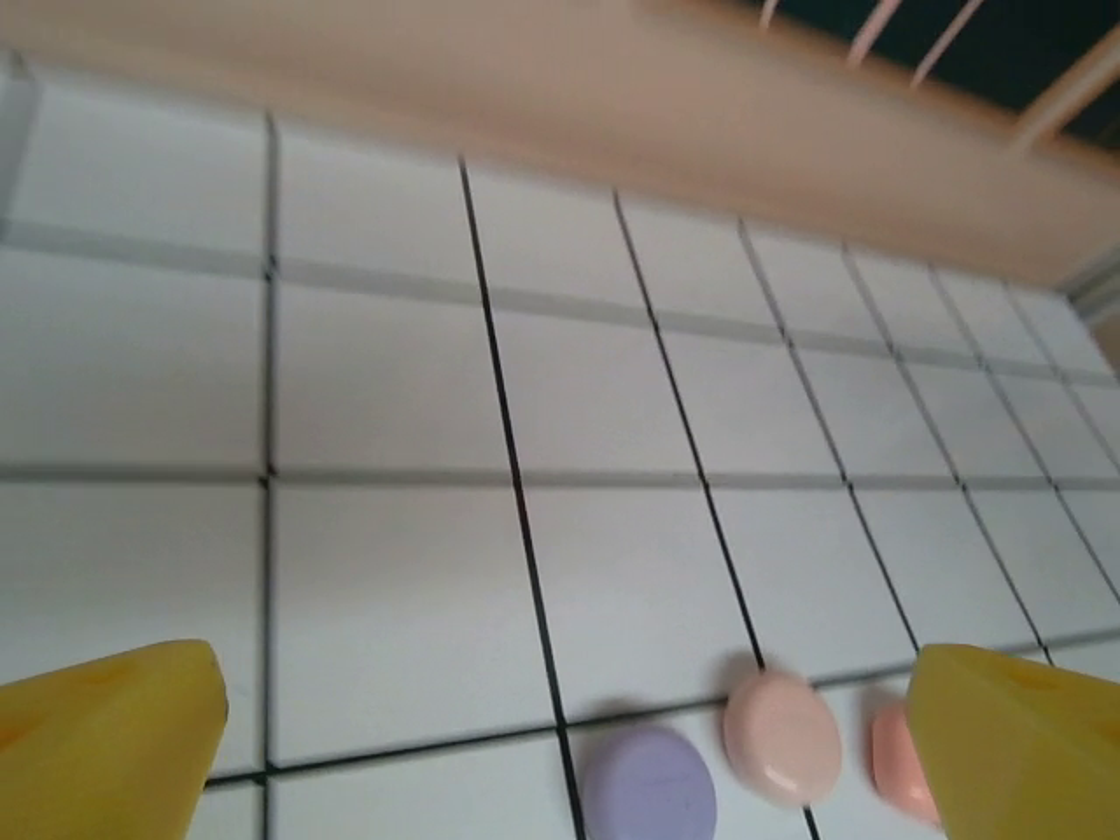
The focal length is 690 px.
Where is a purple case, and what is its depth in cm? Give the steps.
Pixel: (648, 790)
Edge pixels: (583, 783), (713, 783)
Apparent size = 713 − 583 = 130 px
Real size ≈ 4.7 cm
Distance from the camera = focal length × real size / apparent size = 690 × 4.7 / 130 = 24.9 cm
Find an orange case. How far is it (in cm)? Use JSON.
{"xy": [902, 763], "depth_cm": 28.2}
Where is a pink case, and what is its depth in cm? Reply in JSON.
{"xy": [783, 737], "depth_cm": 26.4}
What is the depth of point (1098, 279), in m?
0.67
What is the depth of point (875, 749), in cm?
29.2
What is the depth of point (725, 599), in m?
0.31
